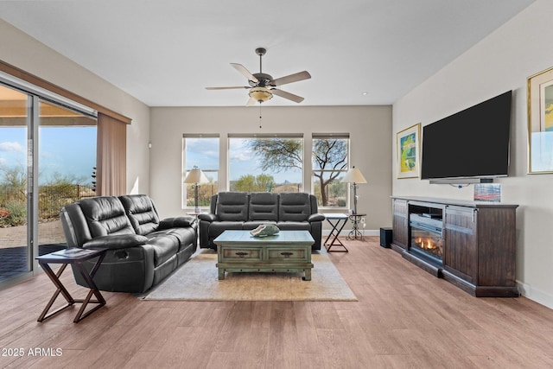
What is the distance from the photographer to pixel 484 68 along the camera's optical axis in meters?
3.40

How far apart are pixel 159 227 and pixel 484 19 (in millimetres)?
4816

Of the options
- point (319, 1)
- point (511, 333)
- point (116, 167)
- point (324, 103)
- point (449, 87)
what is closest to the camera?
point (511, 333)

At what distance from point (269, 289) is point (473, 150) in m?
2.87

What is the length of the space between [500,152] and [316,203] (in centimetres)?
292

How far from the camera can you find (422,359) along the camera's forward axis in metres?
1.85

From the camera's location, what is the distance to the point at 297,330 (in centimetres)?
219

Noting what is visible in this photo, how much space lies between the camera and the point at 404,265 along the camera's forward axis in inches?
159

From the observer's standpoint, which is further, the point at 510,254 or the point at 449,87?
the point at 449,87

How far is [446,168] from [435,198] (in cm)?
50

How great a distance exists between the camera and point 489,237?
2895 millimetres

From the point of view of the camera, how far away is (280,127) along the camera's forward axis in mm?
6273

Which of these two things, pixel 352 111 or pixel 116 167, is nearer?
pixel 116 167

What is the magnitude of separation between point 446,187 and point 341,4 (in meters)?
2.94

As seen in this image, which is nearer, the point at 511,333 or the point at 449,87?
the point at 511,333

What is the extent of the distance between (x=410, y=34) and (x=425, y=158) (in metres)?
2.01

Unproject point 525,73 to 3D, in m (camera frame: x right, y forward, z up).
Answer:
(2.47, 2.83, 1.09)

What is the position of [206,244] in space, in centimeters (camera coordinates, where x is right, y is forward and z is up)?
(-119, 484, -101)

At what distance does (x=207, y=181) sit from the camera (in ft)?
18.5

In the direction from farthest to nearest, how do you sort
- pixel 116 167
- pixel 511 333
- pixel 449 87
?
pixel 116 167
pixel 449 87
pixel 511 333

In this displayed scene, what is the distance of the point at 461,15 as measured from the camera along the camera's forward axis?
2912 millimetres

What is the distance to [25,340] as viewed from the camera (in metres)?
2.05

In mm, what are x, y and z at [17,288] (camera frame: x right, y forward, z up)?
(-2799, 3092, -1121)
